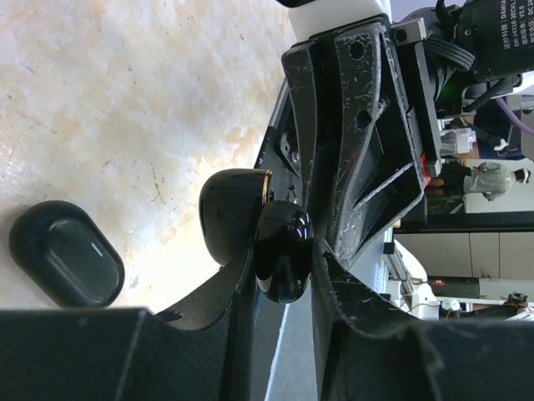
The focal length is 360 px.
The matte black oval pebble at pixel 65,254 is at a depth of seven inches.
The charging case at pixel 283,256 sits five inches from the camera.
